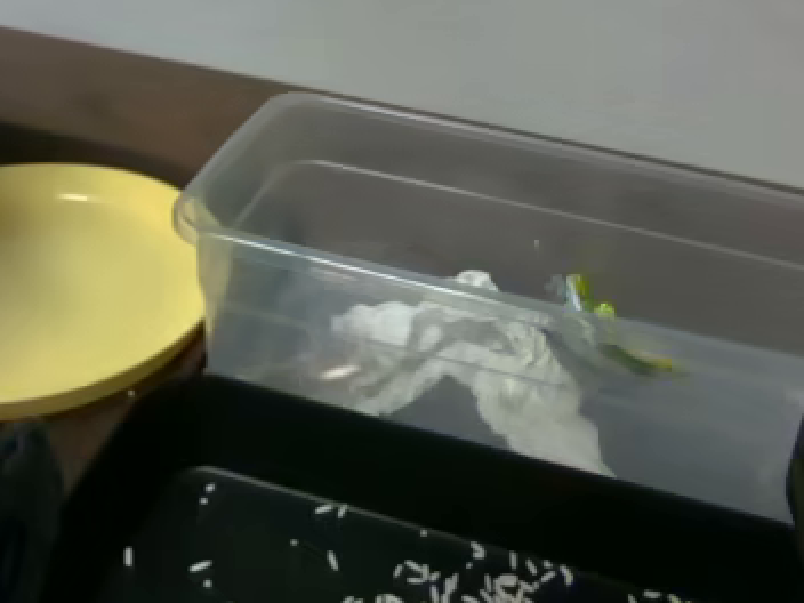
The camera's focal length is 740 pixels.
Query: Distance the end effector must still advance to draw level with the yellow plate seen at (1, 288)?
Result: ~9.1 inches
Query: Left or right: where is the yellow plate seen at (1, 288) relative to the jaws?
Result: left
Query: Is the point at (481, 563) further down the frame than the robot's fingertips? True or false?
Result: true
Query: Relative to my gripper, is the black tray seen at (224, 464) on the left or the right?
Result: left
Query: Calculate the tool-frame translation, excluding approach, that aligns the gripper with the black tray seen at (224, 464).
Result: left 2.8 inches, down 5.3 inches
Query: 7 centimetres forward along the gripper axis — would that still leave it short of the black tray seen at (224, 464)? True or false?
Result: true
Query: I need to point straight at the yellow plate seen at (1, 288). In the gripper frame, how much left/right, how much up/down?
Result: left 7.7 inches, down 4.3 inches
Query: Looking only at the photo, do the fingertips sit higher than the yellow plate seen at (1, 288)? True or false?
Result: false
